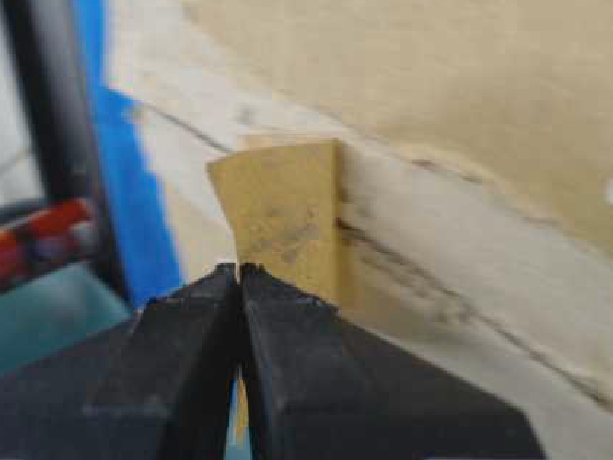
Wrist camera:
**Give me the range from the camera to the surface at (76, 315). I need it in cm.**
72.5

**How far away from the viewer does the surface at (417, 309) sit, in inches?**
7.1

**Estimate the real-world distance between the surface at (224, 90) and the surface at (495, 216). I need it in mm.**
88

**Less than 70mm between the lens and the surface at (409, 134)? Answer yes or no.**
no

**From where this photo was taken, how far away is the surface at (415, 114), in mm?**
159

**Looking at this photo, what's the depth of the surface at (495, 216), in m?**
0.150

